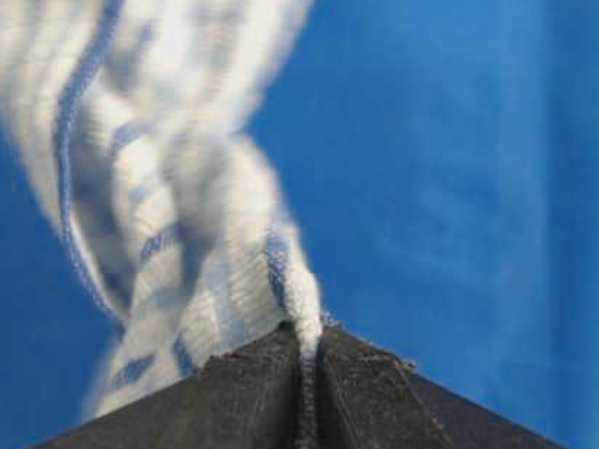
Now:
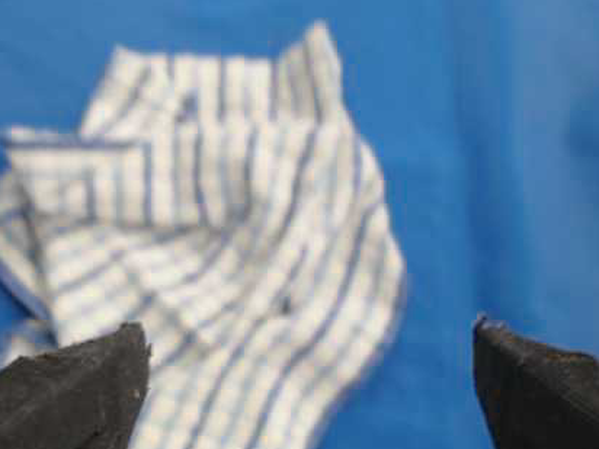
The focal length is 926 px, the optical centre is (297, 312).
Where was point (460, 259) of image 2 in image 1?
[528, 37]
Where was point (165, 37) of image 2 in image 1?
out of view
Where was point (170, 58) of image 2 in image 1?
out of view
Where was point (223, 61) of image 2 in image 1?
out of view
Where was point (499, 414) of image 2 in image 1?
on the gripper
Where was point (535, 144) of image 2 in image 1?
out of view
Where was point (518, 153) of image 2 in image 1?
out of view
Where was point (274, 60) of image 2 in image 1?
out of view
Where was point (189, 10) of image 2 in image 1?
out of view
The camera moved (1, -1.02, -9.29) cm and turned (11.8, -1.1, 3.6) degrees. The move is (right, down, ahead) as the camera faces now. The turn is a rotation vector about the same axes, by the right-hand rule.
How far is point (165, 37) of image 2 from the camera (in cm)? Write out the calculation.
Same point in image 1: out of view, so can't triangulate
Depth by eye ≈ 50.5 cm
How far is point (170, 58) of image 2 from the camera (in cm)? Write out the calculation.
Same point in image 1: out of view, so can't triangulate
Depth by eye ≈ 49.4 cm
